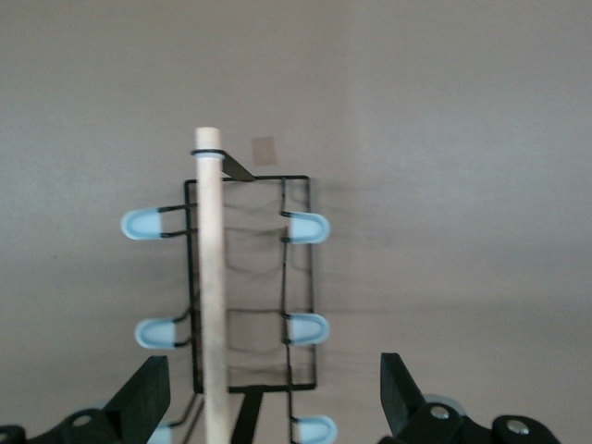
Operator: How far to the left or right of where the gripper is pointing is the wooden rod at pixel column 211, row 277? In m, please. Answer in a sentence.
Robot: In the left-right direction, the wooden rod at pixel column 211, row 277 is displaced from the claw by 0.041 m left.
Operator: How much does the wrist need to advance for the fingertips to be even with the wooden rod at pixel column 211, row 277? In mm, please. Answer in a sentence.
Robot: The approach depth from the fingertips to the wooden rod at pixel column 211, row 277 is about 47 mm.
